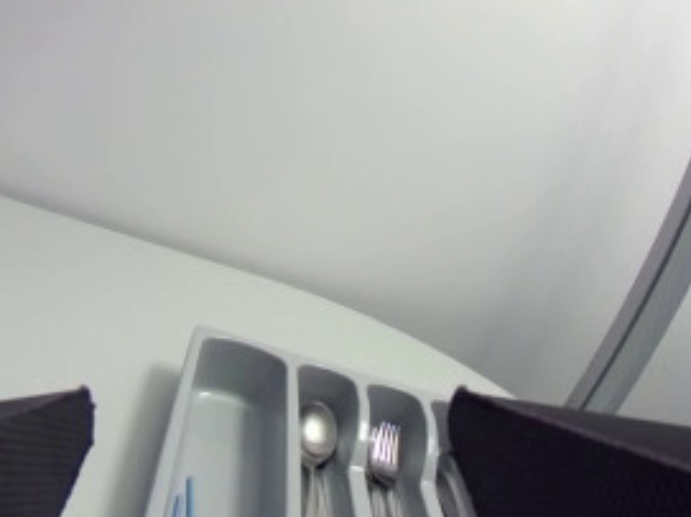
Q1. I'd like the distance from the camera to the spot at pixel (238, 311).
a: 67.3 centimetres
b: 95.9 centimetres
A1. a

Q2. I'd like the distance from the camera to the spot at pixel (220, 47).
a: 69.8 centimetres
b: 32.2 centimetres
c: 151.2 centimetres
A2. a

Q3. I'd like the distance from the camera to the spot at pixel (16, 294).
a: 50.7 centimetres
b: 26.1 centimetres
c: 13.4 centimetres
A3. a

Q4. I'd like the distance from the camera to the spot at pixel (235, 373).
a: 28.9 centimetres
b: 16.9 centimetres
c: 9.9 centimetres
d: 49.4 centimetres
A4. d

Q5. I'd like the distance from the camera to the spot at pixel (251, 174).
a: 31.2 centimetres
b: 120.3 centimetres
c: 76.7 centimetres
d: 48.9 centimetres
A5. c

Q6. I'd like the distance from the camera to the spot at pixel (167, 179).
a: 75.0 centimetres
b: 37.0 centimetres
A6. a

